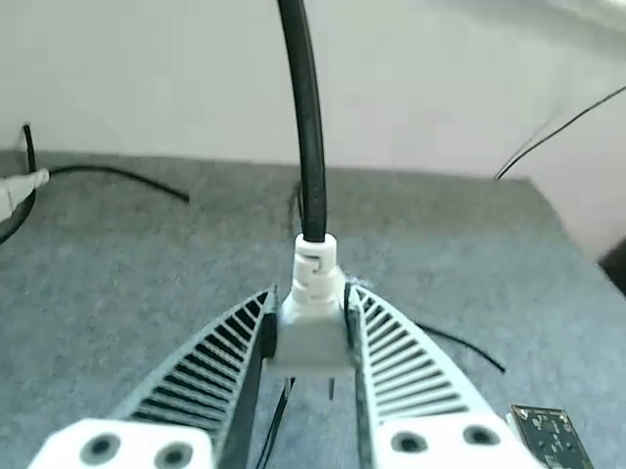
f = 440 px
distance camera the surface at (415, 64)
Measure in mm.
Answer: Approx. 464 millimetres
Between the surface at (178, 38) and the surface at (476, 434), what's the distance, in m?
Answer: Approx. 0.384 metres
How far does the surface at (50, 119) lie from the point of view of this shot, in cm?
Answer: Approx. 38.5 centimetres
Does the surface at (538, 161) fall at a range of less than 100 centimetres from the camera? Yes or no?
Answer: Yes
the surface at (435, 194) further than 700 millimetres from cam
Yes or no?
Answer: No
